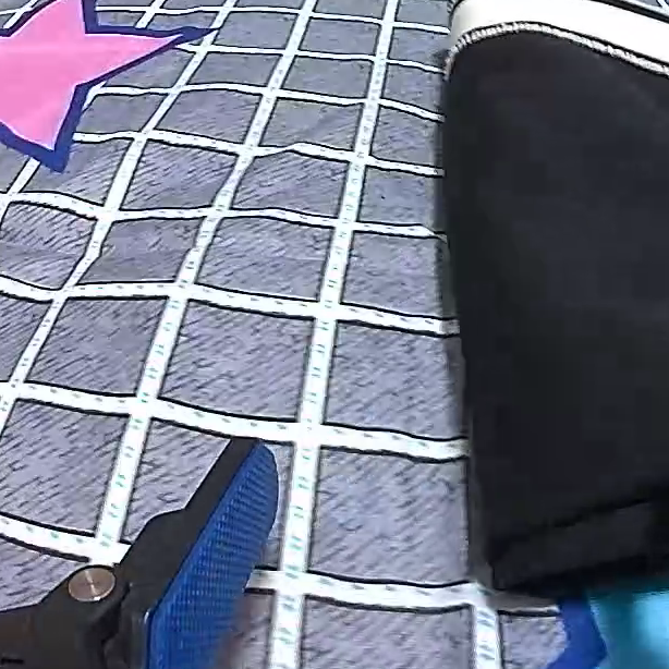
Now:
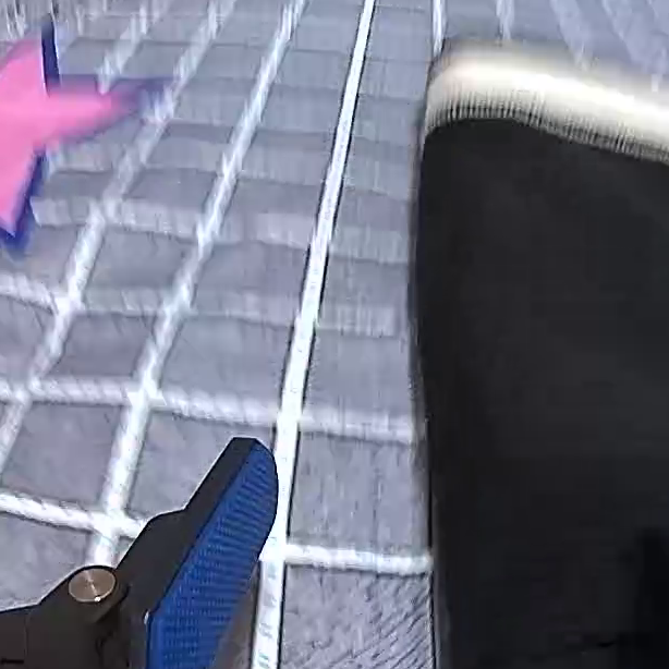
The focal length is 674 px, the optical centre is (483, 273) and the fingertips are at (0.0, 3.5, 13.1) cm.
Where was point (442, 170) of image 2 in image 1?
[472, 86]
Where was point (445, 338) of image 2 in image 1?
[474, 241]
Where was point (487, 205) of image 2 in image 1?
[514, 119]
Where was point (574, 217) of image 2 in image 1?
[601, 123]
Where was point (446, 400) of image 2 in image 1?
[474, 297]
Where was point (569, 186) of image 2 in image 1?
[596, 97]
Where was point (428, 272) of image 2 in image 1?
[460, 181]
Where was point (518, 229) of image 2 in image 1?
[548, 133]
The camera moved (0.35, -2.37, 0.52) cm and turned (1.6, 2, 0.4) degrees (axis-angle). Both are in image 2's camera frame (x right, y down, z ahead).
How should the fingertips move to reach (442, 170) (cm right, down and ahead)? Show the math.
Same point in image 1: (472, 86)
Lens distortion: small
Without the rotation = (472, 86) rotated by (-1.6, -2, -0.4) degrees = (447, 106)
Disparity in y = 106 - 170 = -64 px
Pixels from centre = 106 - 273 = -167 px
Depth = (focal length * move down - pixels from centre * move ahead) / disparity = (674 * (-2.37) - (-167) * 0.52) / (-64) = (-1597.38 - (-86.84)) / (-64) = -1510.54 / (-64) = 23.6 cm
Right of the camera = (x - centre x) * depth / focal length = (442 - 483) * 23.6 / 674 = -1.4 cm
Down from the camera = (y - centre y) * depth / focal length = (170 - 273) * 23.6 / 674 = -3.6 cm
From the fingertips = (right, down, depth) - fingertips = (-1.4, -3.6, 23.6) - (0.0, 3.5, 13.1) = (-1.4, -7.1, 10.5) cm
Between the fingers? no
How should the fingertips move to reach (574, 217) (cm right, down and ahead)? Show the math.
Same point in image 1: (601, 123)
Lens distortion: small
Without the rotation = (601, 123) rotated by (-1.6, -2, -0.4) degrees = (575, 143)
Disparity in y = 143 - 217 = -74 px
Pixels from centre = 143 - 273 = -130 px
Depth = (focal length * move down - pixels from centre * move ahead) / disparity = (674 * (-2.37) - (-130) * 0.52) / (-74) = (-1597.38 - (-67.6)) / (-74) = -1529.78 / (-74) = 20.7 cm
Right of the camera = (x - centre x) * depth / focal length = (574 - 483) * 20.7 / 674 = 2.8 cm
Down from the camera = (y - centre y) * depth / focal length = (217 - 273) * 20.7 / 674 = -1.7 cm
From the fingertips = (right, down, depth) - fingertips = (2.8, -1.7, 20.7) - (0.0, 3.5, 13.1) = (2.8, -5.2, 7.6) cm
Between the fingers? no
